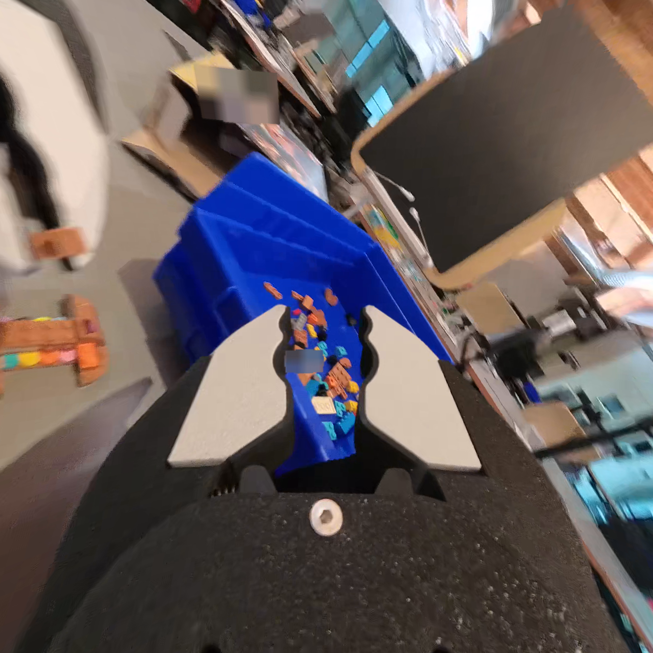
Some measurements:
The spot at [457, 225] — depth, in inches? 18.9 in.
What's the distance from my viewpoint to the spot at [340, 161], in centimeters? 380.0 cm.
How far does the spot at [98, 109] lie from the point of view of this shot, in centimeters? 10.8 cm.
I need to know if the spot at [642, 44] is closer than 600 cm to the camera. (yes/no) Yes.
